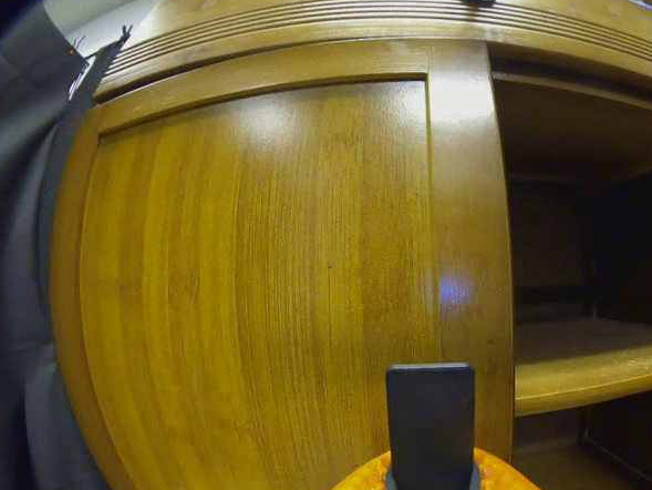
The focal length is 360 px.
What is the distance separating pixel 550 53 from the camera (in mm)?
160

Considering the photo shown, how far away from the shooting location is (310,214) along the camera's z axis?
0.163 metres

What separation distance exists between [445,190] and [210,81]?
156mm

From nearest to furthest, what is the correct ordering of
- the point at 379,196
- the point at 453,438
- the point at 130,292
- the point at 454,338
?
1. the point at 453,438
2. the point at 454,338
3. the point at 379,196
4. the point at 130,292

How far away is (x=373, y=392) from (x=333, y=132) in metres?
0.140

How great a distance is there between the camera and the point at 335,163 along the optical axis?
0.164 m

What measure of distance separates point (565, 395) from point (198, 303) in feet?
0.680

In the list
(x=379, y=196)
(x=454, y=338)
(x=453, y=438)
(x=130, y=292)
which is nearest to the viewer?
(x=453, y=438)

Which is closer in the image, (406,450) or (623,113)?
(406,450)

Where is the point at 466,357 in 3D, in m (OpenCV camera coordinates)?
(0.057, 0.054, 0.132)

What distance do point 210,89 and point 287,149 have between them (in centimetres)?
7.4

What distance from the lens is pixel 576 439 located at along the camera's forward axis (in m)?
0.424

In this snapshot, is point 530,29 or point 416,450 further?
point 530,29

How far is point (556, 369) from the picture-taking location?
0.193 meters

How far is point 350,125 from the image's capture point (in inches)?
6.51

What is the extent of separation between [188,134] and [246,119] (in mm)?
37

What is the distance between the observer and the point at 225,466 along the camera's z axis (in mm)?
156

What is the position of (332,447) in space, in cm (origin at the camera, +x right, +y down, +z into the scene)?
(-0.4, 10.8, 14.5)

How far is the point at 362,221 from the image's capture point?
0.514 feet

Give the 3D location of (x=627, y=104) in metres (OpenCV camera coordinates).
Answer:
(0.196, -0.124, 0.163)

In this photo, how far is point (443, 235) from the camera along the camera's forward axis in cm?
14.5

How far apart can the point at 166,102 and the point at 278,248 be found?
13.6 cm

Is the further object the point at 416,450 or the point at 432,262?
the point at 432,262
